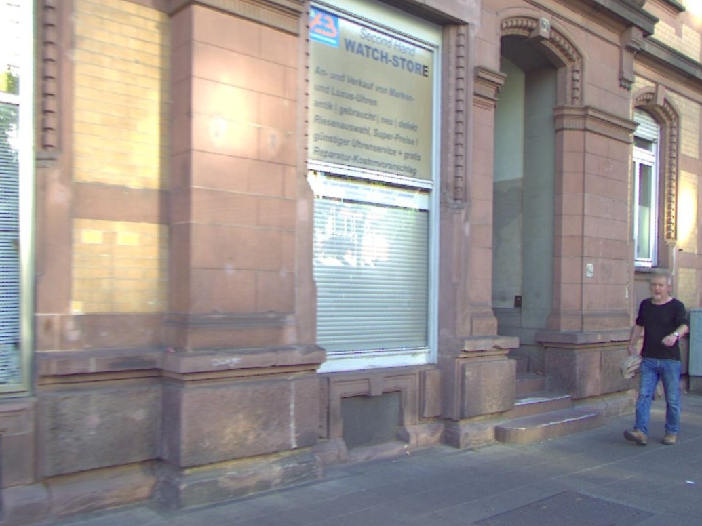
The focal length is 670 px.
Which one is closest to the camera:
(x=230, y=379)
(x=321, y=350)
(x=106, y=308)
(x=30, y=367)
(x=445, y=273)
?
(x=30, y=367)

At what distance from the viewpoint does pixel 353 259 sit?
5979 millimetres

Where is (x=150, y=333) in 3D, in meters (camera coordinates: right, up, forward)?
(-1.39, -0.47, 4.54)

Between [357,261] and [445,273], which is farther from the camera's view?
[445,273]

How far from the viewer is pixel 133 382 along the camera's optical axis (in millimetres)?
4397

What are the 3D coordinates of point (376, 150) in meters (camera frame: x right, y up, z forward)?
(0.21, 0.96, 6.13)

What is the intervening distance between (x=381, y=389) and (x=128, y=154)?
2.96 m

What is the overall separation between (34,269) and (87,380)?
78cm

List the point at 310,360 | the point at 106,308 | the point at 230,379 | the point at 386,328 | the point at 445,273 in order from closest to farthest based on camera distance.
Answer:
the point at 106,308 → the point at 230,379 → the point at 310,360 → the point at 386,328 → the point at 445,273

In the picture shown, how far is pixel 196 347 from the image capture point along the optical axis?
174 inches

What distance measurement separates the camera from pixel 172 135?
468 centimetres

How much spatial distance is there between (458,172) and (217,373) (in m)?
3.28

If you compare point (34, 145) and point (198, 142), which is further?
point (198, 142)

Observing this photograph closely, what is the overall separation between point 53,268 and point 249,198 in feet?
4.75

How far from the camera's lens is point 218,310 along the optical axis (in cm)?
455

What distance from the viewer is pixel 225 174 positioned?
464cm

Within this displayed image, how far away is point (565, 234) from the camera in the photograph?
8.25 m

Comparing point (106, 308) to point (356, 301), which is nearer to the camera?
point (106, 308)

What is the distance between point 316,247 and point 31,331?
2.47 m

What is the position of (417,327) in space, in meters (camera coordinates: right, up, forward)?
(0.62, -0.60, 6.61)

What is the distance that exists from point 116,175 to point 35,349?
1.23 metres

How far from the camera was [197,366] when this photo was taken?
4298 millimetres

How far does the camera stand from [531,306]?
338 inches
